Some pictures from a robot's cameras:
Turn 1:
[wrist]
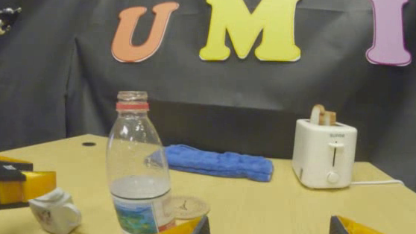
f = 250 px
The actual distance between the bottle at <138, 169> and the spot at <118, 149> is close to 1.1 in.
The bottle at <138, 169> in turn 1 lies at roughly 8.3 in from the camera.
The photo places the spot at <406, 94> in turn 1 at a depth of 21.4 in.
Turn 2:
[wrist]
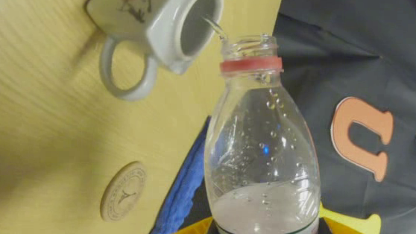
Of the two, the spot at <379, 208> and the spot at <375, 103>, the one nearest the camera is the spot at <379, 208>.
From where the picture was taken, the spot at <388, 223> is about 23.2 in away.
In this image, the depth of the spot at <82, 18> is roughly 6.8 in.
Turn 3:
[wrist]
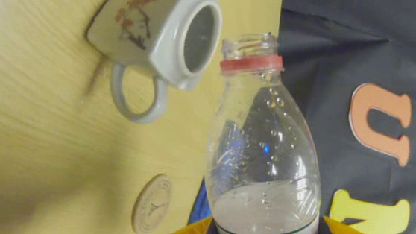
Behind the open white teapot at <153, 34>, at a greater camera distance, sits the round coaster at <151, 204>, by 9.5 in.
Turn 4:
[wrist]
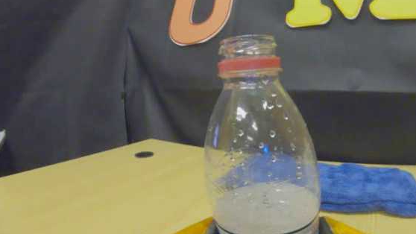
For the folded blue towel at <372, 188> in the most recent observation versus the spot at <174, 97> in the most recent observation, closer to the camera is the folded blue towel at <372, 188> in the most recent observation.
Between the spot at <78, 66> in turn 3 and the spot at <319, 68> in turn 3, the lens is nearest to the spot at <78, 66> in turn 3.
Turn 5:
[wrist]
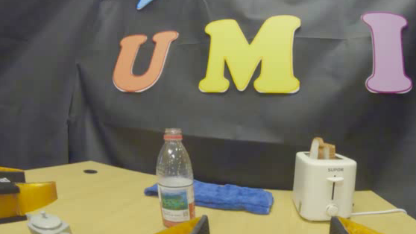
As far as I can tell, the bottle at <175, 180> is 14.8 in from the camera.
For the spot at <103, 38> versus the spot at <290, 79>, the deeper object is the spot at <103, 38>.
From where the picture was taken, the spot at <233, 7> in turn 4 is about 25.3 in away.
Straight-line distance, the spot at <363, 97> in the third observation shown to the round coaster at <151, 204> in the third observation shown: 32.4 in.
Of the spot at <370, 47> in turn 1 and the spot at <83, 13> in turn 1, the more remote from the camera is the spot at <83, 13> in turn 1.
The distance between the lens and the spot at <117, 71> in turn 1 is 40.5 in.
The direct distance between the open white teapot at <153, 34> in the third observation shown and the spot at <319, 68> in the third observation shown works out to 33.1 in.
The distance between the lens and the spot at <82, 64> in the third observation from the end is 7.4 in.
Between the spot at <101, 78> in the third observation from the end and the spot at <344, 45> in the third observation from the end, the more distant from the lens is the spot at <344, 45> in the third observation from the end.
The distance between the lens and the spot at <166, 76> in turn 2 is 14.3 in.
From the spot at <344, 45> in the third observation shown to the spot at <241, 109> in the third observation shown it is 42.5 in.
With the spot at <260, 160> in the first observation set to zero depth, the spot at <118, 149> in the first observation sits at -18.8 in.
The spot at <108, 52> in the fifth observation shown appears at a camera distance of 46.2 in.
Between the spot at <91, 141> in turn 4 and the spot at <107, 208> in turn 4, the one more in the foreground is the spot at <107, 208> in turn 4.
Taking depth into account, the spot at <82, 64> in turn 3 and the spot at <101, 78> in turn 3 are 1.2 in apart.
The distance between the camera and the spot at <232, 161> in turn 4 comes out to 4.1 in.
